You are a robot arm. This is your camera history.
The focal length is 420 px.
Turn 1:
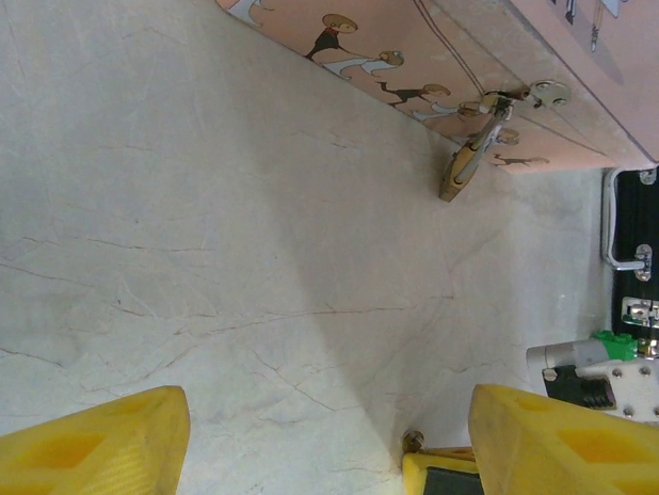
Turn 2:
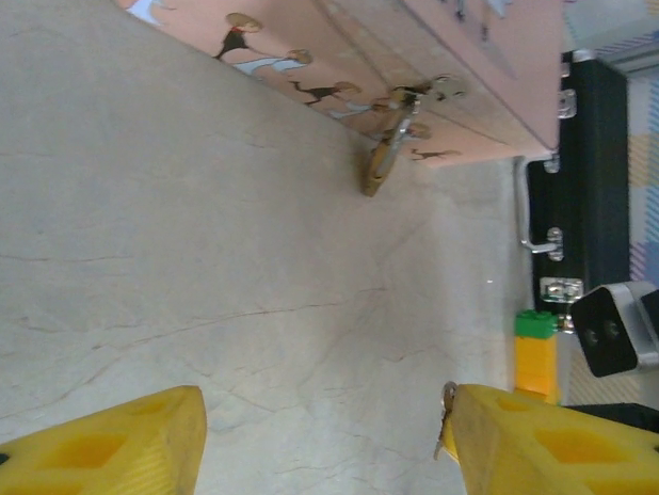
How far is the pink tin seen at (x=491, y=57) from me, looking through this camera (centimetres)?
19.0
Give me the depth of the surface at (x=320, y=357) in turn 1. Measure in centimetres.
20.2
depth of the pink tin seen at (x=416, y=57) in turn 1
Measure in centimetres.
16.6
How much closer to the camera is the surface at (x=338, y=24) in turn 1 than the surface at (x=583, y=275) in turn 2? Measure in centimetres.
28.4
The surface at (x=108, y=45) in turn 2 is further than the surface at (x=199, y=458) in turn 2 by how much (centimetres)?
6.0
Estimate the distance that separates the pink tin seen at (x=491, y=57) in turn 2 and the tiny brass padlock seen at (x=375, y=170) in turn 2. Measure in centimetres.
7.6
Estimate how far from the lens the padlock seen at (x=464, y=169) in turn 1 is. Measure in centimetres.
21.3
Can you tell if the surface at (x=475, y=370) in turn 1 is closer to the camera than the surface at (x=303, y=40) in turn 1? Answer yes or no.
No
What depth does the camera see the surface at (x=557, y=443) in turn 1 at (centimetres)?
6.6
